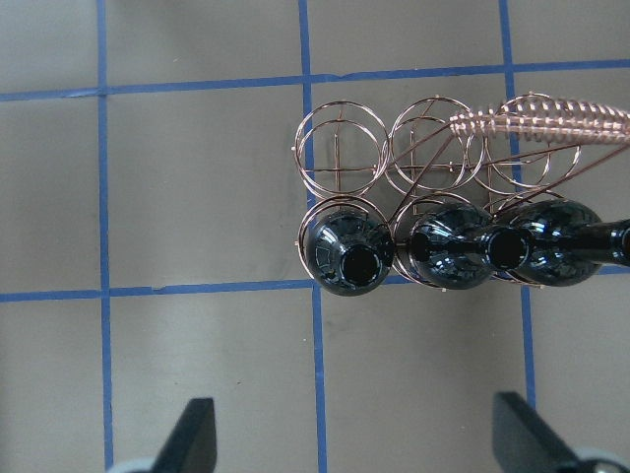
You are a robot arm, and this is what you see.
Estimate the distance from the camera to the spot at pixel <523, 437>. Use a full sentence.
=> The estimated depth of the spot at pixel <523, 437> from the camera is 0.123 meters.
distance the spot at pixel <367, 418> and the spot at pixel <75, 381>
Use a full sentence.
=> The actual distance between the spot at pixel <367, 418> and the spot at pixel <75, 381> is close to 0.341 meters.
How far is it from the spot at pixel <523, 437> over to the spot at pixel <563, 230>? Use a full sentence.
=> Measured point to point, the spot at pixel <523, 437> and the spot at pixel <563, 230> are 0.237 meters apart.
